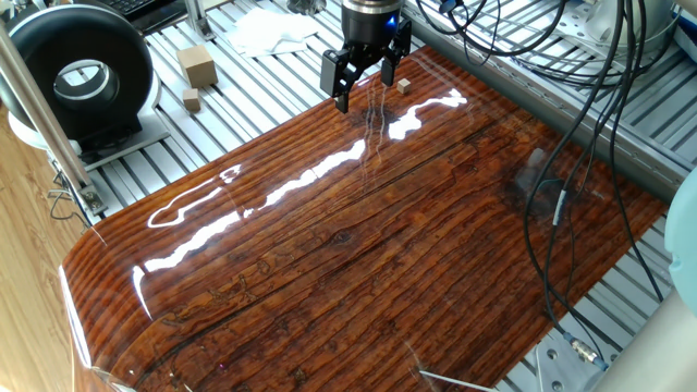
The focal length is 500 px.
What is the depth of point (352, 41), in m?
0.640
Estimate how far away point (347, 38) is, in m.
0.642
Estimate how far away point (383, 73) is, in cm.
75.6
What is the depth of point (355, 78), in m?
0.678
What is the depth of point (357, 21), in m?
0.614
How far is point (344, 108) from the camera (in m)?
0.714
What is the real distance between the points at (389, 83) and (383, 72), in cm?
1.8
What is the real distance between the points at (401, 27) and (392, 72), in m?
0.067
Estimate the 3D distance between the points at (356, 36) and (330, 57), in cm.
4.2
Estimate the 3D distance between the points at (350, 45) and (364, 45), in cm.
2.1
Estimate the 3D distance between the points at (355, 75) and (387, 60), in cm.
8.7
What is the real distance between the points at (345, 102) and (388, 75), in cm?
9.1
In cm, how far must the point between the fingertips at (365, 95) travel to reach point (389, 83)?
4.3
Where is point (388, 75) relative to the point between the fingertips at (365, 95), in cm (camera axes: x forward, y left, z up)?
0.4, -3.4, 3.0
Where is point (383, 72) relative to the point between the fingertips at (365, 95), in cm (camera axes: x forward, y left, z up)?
0.8, -2.8, 3.6
